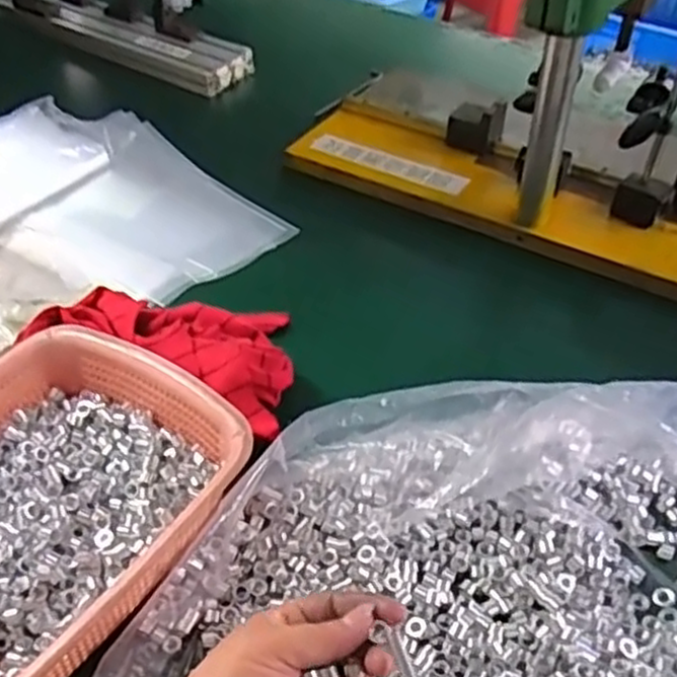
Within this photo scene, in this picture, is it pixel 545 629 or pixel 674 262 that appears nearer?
pixel 545 629

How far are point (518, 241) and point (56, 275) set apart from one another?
0.469 metres

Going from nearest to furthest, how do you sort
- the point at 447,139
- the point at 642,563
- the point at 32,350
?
the point at 642,563, the point at 32,350, the point at 447,139

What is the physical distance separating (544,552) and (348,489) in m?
0.140

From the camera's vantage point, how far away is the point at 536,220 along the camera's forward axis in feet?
2.582

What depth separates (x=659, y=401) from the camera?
51.1 cm

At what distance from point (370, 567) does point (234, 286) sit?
0.589m

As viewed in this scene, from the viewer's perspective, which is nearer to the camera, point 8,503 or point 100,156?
point 8,503

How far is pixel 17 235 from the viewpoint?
819 millimetres

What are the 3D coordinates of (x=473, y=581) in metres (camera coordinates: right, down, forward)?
(0.092, 0.165, 0.513)

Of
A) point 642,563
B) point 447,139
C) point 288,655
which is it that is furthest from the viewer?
point 447,139

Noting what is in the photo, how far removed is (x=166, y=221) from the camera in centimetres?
81.5

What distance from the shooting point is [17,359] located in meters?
0.573

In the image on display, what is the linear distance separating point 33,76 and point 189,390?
0.905 m

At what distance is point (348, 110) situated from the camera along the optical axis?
0.961 m

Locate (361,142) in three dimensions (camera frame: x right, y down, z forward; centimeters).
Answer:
(2.4, -22.3, 92.2)

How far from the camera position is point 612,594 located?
0.506 metres

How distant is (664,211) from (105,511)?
58.8 centimetres

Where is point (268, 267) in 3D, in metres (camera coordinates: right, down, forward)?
(-0.096, -0.093, 1.035)

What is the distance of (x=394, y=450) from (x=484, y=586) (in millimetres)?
115

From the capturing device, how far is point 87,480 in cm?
54.6

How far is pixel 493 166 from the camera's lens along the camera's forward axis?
89.0 centimetres

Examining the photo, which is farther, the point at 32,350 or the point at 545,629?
the point at 32,350
